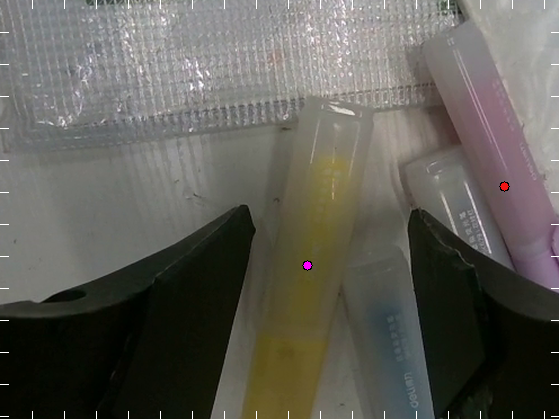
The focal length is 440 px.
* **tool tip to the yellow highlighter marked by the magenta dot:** 2 cm.
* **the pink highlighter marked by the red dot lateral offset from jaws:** Right 6 cm.
